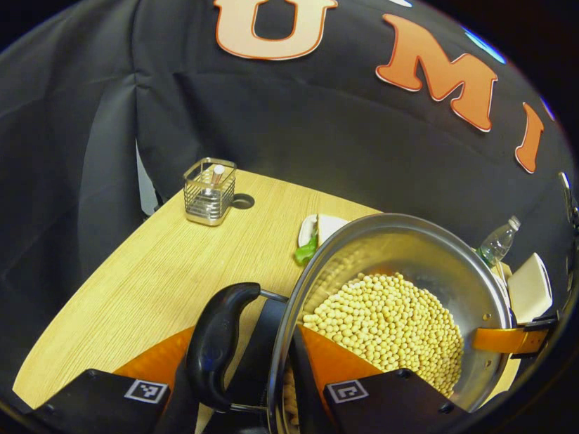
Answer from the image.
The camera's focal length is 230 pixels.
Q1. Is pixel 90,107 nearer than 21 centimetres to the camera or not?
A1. no

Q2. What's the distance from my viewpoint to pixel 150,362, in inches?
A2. 2.6 inches

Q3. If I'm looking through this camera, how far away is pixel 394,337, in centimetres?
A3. 15.2 centimetres

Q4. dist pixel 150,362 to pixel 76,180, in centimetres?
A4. 61.5 centimetres

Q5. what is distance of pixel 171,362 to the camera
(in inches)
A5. 2.8 inches

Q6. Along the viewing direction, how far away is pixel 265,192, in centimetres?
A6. 49.8 centimetres

